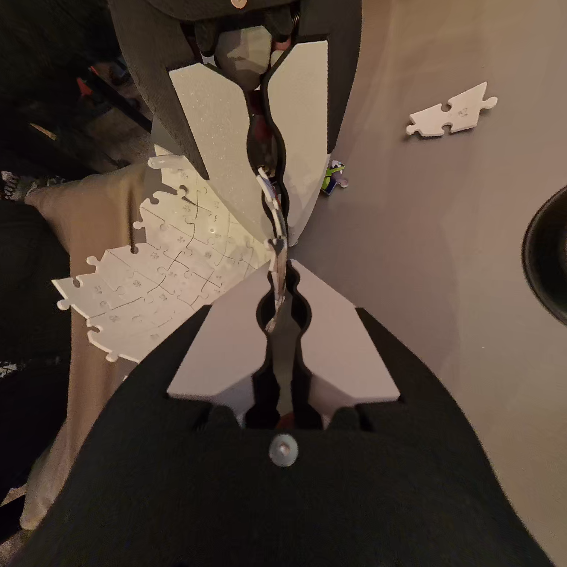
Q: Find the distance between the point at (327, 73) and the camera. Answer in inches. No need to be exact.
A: The camera is 4 in from the point at (327, 73).
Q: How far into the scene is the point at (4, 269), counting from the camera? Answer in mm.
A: It's 241 mm away.
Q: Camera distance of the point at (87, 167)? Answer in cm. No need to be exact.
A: Its depth is about 42 cm.
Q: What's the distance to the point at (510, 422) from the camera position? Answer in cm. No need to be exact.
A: 12 cm, roughly.
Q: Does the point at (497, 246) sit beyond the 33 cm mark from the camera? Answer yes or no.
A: no
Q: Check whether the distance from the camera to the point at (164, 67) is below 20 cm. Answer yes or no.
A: yes
